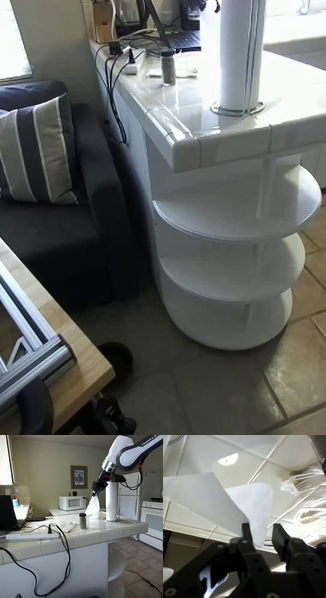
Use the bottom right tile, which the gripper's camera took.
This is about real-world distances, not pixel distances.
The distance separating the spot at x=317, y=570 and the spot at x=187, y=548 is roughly two hundred fifty centimetres.
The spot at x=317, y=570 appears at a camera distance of nine centimetres.
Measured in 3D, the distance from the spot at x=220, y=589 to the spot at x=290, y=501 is one hundred twenty-five centimetres.
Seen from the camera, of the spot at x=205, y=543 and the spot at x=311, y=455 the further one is the spot at x=205, y=543.
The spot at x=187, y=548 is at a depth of two hundred thirty-nine centimetres.
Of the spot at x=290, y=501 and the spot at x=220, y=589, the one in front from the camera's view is the spot at x=290, y=501.
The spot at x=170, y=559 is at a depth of two hundred nineteen centimetres.
